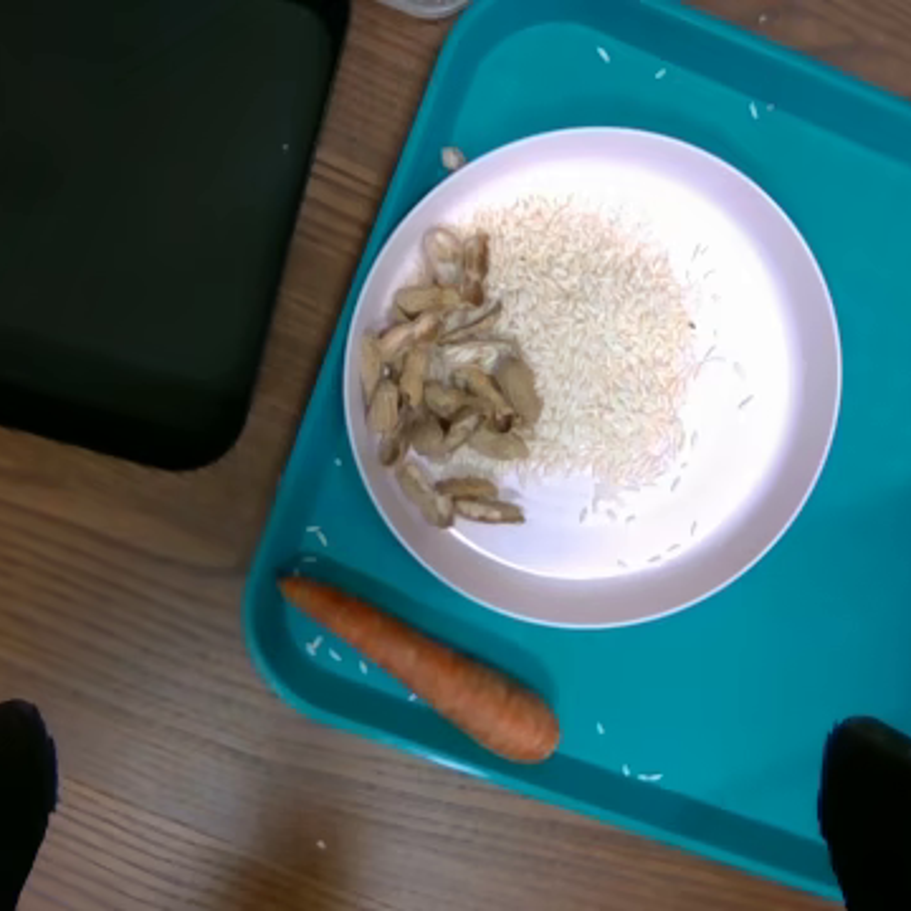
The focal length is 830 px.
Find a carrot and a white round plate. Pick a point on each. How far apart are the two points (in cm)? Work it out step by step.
Carrot: pixel (492, 707), depth: about 32.0 cm
White round plate: pixel (621, 555), depth: about 33.5 cm
Difference across the image: about 7.8 cm
Depth difference = 33.5 - 32.0 = 1.5 cm
Total distance = sqrt(difference across the image^2 + depth difference^2) = sqrt(7.8^2 + 1.5^2) = 7.9 cm
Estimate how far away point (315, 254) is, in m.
0.319
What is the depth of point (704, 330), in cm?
32.2
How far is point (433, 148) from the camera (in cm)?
30.8
